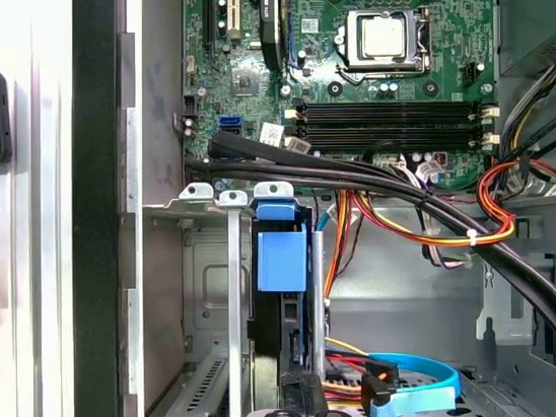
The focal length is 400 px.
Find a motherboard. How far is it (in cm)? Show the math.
Position in the image: (376, 72)
Opposite edges: (184, 86), (494, 86)
Size in pixels = 494 - 184 = 310 px
Physical size ≈ 24.4 cm
Distance = focal length × physical size / size in pixels = 400 × 24.4 / 310 = 31.5 cm
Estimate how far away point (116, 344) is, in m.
0.162
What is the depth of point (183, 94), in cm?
31.9
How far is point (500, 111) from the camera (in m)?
0.321
